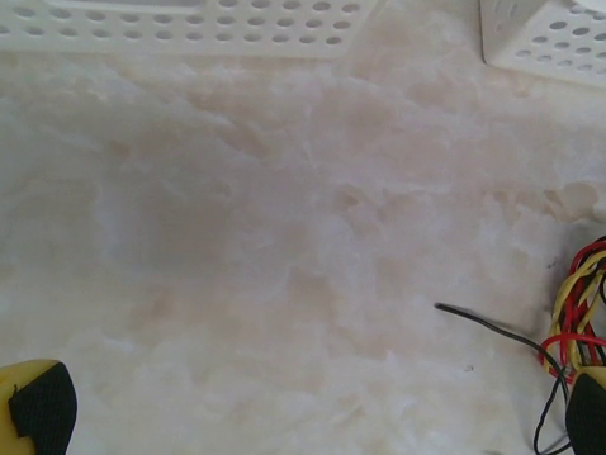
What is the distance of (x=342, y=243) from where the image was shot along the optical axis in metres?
0.27

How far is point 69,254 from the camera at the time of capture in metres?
0.23

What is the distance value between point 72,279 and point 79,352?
0.109 ft

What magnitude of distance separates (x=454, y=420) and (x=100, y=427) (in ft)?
0.55

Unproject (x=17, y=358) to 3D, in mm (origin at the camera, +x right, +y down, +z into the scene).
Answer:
(-124, 57, 221)

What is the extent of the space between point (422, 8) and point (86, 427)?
30.2 centimetres

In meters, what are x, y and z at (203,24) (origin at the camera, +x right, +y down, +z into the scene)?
(-0.048, -0.098, 0.238)

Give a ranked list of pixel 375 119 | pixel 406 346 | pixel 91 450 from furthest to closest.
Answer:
pixel 375 119
pixel 406 346
pixel 91 450

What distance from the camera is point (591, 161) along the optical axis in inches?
12.39

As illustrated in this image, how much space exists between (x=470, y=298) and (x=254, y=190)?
0.13 metres

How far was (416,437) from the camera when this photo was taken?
249mm

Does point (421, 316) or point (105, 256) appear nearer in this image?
point (105, 256)

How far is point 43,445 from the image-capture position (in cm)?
8.9

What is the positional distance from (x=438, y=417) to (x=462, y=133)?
0.16 meters

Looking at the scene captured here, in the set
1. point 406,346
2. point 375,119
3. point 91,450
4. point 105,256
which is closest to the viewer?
point 91,450

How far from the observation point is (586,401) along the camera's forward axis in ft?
0.29

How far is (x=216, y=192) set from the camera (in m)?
0.26

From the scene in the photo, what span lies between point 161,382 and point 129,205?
3.35 inches

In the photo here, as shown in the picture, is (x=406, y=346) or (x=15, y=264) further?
(x=406, y=346)

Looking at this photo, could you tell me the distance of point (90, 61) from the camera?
260 mm

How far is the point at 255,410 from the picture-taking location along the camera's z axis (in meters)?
0.24

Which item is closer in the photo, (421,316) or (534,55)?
(421,316)

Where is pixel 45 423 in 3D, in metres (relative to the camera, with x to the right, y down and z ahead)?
(-0.045, 0.034, 0.089)
